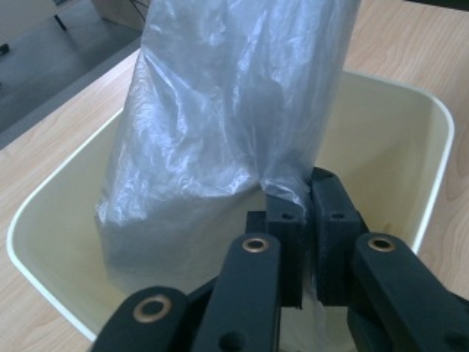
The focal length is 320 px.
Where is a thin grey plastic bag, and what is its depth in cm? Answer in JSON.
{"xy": [226, 125], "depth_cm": 9.4}
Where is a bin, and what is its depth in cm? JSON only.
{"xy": [394, 132], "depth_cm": 17.1}
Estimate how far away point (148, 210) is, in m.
0.095
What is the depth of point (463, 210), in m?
0.261
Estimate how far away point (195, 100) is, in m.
0.096
